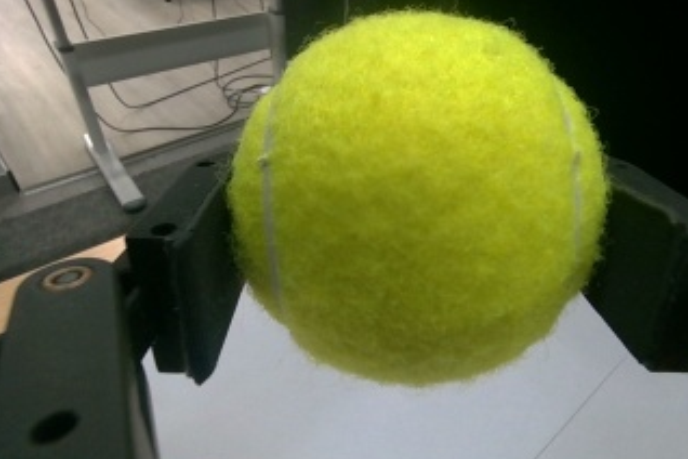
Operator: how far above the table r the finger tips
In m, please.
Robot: I'd estimate 0.239 m.
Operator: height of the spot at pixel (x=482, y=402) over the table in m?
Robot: Its height is 0.000 m.
